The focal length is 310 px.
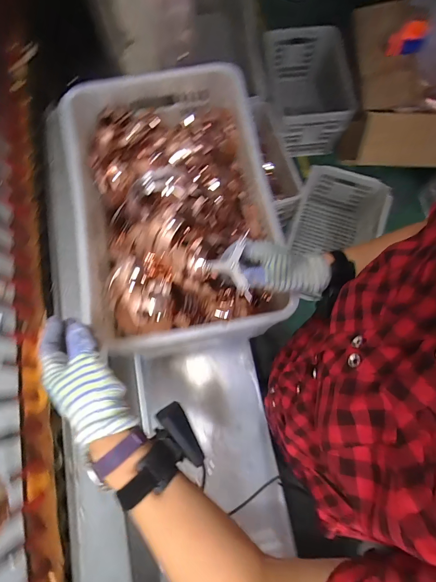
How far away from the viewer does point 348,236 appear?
5.212 feet

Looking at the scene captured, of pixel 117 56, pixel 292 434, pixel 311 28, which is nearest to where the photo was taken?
pixel 292 434

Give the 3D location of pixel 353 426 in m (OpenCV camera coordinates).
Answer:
(0.115, 0.115, 0.267)

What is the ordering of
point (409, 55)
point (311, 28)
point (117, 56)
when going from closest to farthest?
point (117, 56), point (409, 55), point (311, 28)

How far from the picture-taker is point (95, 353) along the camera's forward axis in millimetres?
332

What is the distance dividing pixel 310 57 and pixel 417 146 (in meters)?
0.729

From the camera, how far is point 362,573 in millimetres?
216

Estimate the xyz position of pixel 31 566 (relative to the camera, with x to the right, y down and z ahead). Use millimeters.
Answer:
(-284, 419, 477)

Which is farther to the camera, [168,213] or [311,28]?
[311,28]

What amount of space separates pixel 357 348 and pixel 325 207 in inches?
54.34

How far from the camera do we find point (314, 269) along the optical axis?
0.459 metres

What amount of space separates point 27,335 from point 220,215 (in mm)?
436

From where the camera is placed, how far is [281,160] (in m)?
1.542

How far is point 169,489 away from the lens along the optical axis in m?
0.295

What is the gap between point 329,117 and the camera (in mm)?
1423

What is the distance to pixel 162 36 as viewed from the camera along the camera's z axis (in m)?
0.758

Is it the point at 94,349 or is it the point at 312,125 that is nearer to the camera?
the point at 94,349

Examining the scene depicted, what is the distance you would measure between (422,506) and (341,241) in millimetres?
1561

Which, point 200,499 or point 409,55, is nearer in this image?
point 200,499

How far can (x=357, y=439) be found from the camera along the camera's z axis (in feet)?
0.860

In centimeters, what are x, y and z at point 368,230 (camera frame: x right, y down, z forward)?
(74.3, -29.9, 154.6)

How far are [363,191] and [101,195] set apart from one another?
1.217 m

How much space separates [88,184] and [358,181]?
3.922ft
